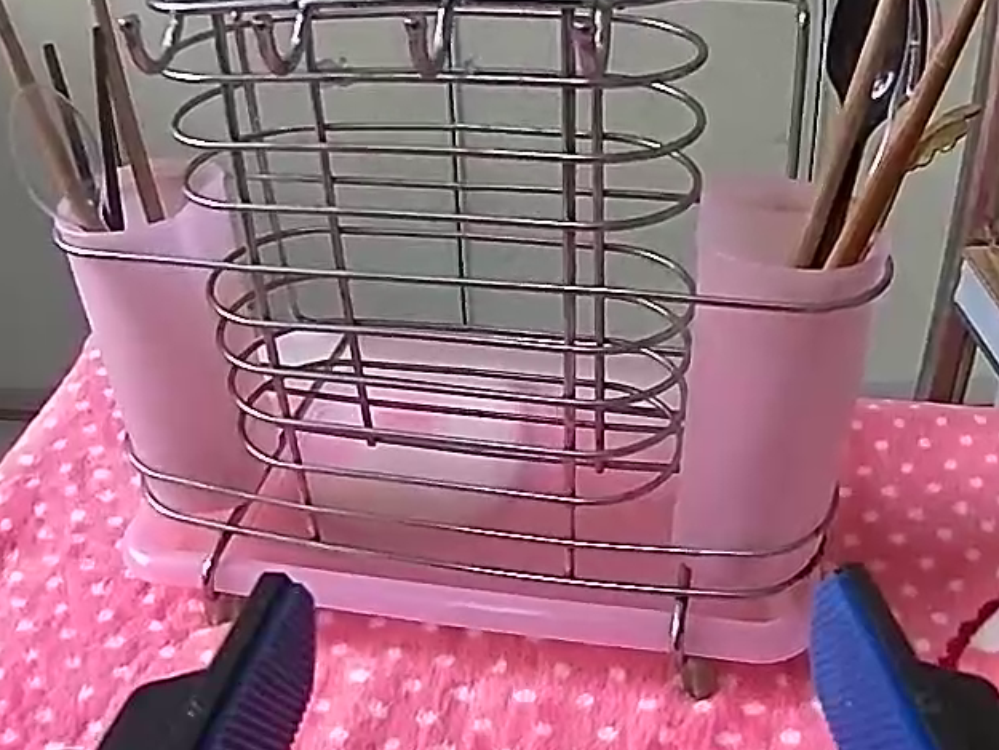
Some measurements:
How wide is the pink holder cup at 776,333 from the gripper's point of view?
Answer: I'd put it at 2.0 inches.
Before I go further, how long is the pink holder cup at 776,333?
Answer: Around 5.4 inches long.
